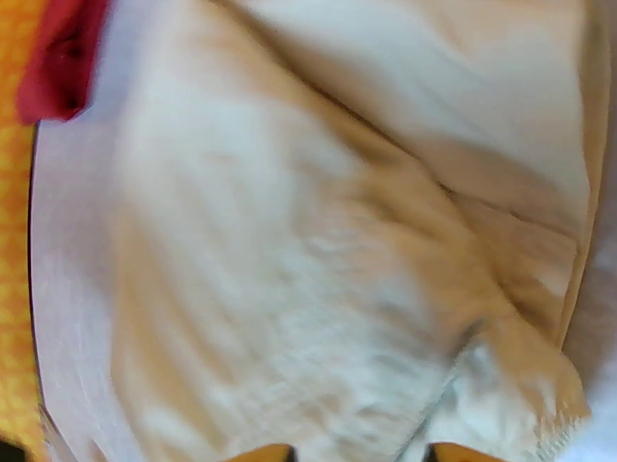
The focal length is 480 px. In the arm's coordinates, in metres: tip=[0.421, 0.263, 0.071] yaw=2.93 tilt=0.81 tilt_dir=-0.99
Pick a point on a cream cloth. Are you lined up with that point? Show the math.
Cream cloth: pixel (361, 144)
Where the gripper would land if it went straight down: (446, 392)
Error right in the image ≈ -0.039 m
Error up in the image ≈ 0.077 m
Image right, in the arm's axes = (cos(yaw), sin(yaw)) = (cos(2.93), sin(2.93)) = (-0.978, 0.210)
Image up, in the arm's axes = (-sin(yaw), cos(yaw)) = (-0.210, -0.978)
Move = error right × image right + error up × image up = -0.039 × (-0.978, 0.210) + 0.077 × (-0.210, -0.978) = (0.022, -0.083) m
Target = tip + move = (0.421, 0.263) + (0.022, -0.083) = (0.443, 0.180) m
Distance to move = √(0.022² + (-0.083)²) = 0.086 m
Lined up (within 0.02 m)? 0.086 ≥ 0.02, so no
